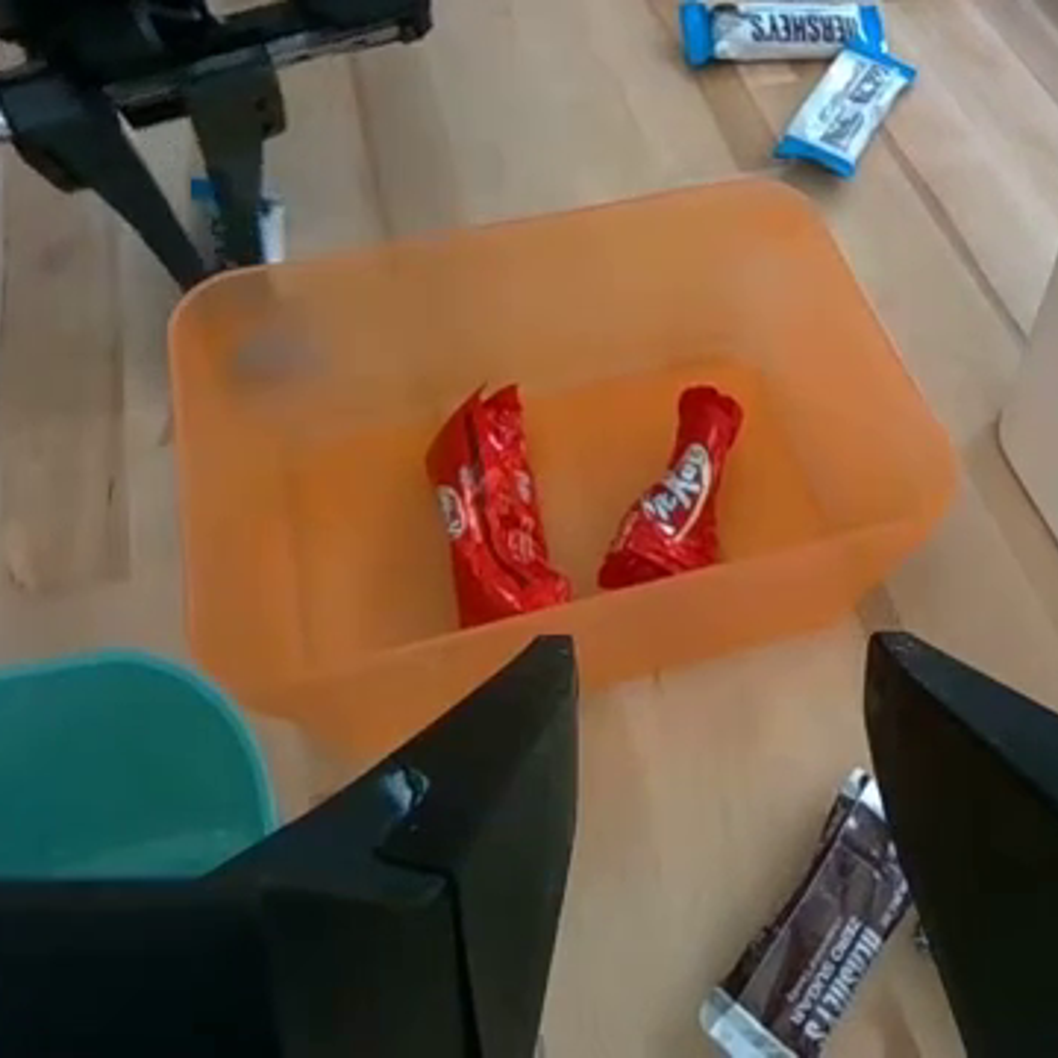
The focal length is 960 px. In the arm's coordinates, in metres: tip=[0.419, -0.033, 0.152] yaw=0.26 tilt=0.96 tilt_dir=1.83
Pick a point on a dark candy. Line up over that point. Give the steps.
Dark candy: at (812, 903)
Spot straight below the gripper: (699, 946)
Gap right in the image ≈ 0.027 m
Gap up in the image ≈ 0.007 m
Image right, in the arm's axes = (cos(yaw), sin(yaw)) = (cos(0.26), sin(0.26)) = (0.966, 0.257)
Image up, in the arm's axes = (-sin(yaw), cos(yaw)) = (-0.257, 0.966)
Move = gap right × image right + gap up × image up = 0.027 × (0.966, 0.257) + 0.007 × (-0.257, 0.966) = (0.024, 0.014) m
Target = tip + move = (0.419, -0.033) + (0.024, 0.014) = (0.443, -0.019) m
Distance to move = √(0.024² + 0.014²) = 0.028 m
Lined up before moving (within 0.02 m)? 0.028 ≥ 0.02, so no
